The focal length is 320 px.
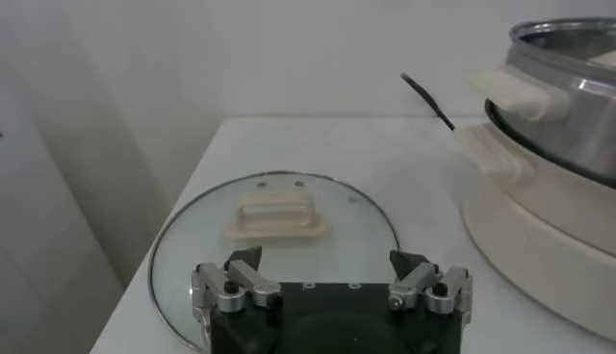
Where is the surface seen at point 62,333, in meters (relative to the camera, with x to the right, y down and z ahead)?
(-0.471, 0.294, 0.596)

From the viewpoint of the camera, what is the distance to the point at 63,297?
59.7cm

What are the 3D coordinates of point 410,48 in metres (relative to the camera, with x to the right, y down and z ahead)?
(0.187, -0.241, 0.586)

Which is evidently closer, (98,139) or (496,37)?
(496,37)

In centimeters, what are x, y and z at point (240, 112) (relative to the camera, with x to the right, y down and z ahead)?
(-14.2, -13.6, 64.8)

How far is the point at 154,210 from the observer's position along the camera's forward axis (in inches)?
30.97

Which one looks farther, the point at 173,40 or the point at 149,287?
the point at 173,40

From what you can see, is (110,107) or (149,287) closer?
(149,287)

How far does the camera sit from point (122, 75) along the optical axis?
1.964 ft

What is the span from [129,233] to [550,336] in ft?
2.904

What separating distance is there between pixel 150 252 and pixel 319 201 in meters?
0.214

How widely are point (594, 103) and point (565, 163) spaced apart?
4.9 cm

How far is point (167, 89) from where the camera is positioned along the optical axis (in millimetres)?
618

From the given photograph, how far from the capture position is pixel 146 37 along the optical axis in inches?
22.18

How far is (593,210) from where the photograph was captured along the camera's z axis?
0.245m

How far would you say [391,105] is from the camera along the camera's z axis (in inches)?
25.55

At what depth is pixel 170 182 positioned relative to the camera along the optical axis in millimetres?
739

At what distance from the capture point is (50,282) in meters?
0.568

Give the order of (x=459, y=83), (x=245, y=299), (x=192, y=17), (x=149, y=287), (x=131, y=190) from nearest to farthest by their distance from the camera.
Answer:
(x=245, y=299), (x=149, y=287), (x=192, y=17), (x=459, y=83), (x=131, y=190)

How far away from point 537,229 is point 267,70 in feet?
1.633

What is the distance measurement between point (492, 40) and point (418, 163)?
0.285m

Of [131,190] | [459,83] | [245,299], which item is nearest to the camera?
[245,299]

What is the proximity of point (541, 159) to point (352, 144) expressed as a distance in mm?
331
